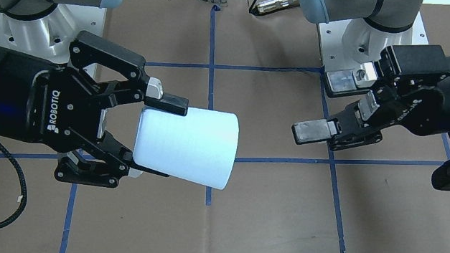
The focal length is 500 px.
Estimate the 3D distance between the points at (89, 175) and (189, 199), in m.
0.452
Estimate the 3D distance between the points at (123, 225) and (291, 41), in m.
0.577
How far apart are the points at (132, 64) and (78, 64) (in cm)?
4.4
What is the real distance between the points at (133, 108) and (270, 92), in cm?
64.7
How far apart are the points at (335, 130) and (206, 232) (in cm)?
43.3
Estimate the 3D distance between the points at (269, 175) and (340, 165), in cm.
14.5
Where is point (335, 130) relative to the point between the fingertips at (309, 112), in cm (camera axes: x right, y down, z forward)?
3.3, 1.0, 5.3
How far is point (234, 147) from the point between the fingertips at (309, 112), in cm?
7.9
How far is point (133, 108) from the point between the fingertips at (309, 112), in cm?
15.9
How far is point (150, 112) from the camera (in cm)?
43.4
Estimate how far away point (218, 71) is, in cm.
108.7
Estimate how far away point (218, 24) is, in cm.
115.6
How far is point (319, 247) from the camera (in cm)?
88.3
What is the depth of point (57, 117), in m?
0.441
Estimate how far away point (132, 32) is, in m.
1.137
